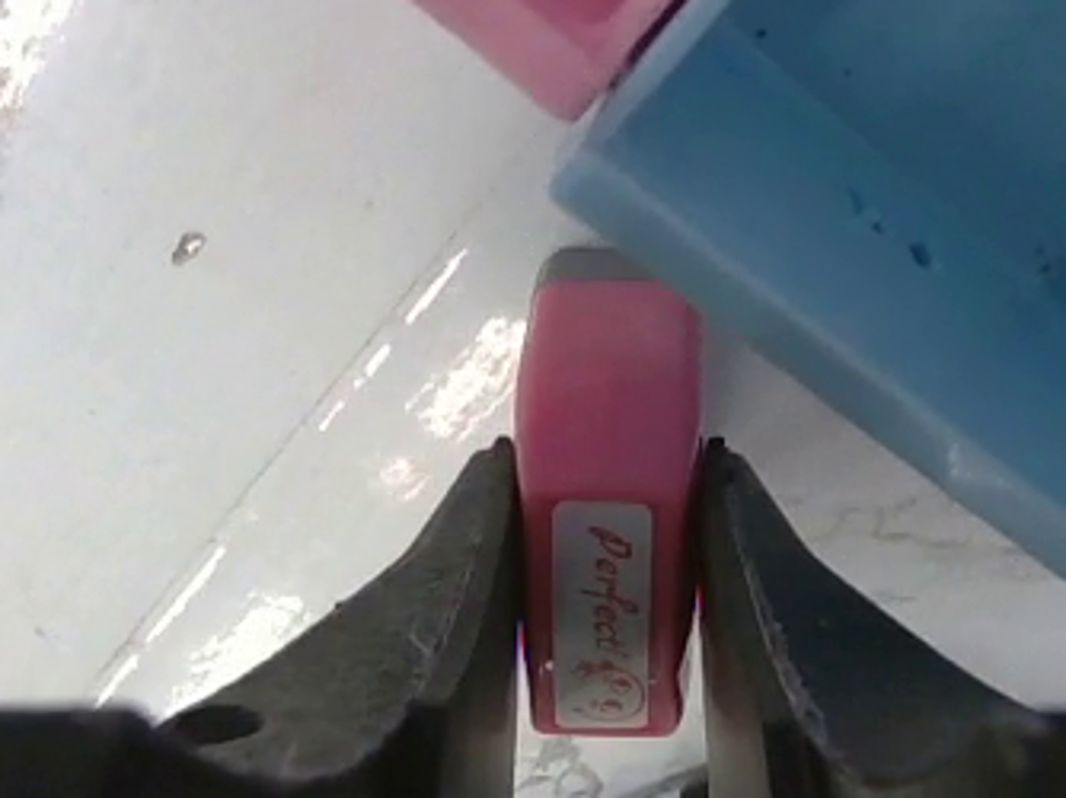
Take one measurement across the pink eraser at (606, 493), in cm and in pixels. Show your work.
Actual size ≈ 1.7 cm
Edges: (521, 493), (690, 493)
Apparent size = 690 − 521 = 169 px
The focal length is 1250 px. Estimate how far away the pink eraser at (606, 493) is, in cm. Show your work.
Depth = focal length × actual size ÷ apparent size = 1250 × 1.7 ÷ 169 = 12.6 cm
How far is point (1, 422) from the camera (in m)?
0.181
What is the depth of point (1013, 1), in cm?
14.9
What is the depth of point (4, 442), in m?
0.182
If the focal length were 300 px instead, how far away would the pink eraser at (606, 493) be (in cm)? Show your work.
Depth = focal length × actual size ÷ apparent size = 300 × 1.7 ÷ 169 = 3.0 cm
